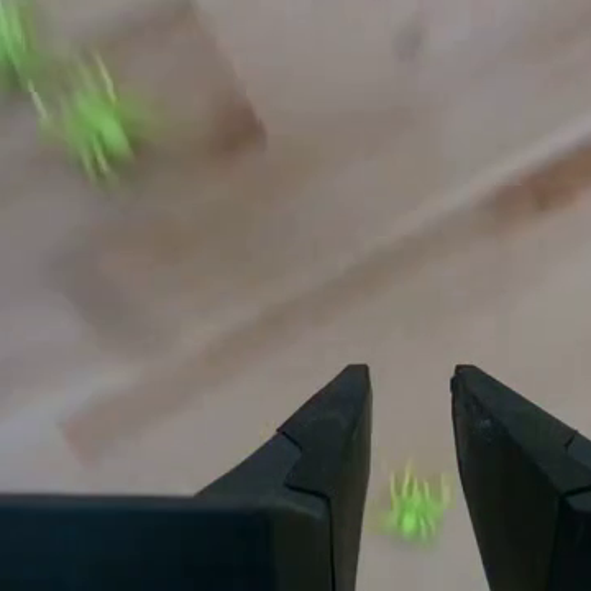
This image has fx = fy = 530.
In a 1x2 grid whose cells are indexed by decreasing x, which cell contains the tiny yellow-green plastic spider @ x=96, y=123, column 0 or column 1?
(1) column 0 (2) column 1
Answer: (2) column 1
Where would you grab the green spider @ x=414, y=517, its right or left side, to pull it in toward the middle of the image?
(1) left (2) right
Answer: (1) left
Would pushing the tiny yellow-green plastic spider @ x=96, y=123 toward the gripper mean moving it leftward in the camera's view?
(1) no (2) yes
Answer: (1) no
